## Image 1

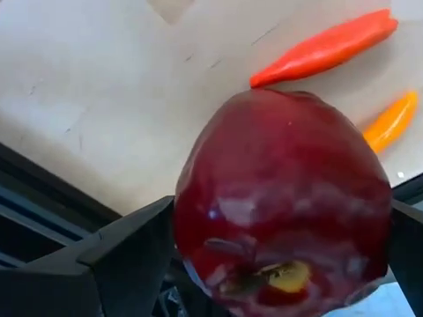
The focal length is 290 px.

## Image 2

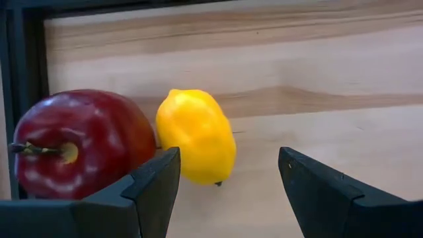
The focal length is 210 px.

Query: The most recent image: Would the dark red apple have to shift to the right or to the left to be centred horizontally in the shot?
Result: right
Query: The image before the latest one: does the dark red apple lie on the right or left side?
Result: right
